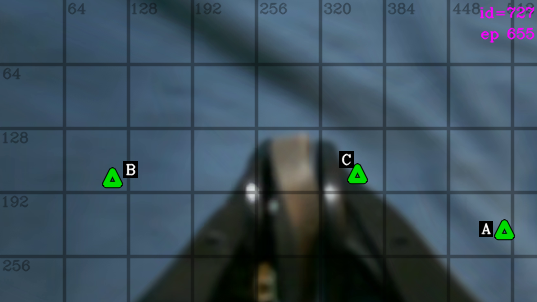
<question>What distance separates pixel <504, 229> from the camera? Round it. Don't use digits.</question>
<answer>Nineteen centimetres.</answer>
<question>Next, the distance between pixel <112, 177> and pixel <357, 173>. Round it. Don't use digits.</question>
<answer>Ten centimetres.</answer>
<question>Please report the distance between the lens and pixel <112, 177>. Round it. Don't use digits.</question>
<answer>Eighteen centimetres.</answer>
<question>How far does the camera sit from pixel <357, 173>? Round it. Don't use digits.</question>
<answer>Nineteen centimetres.</answer>
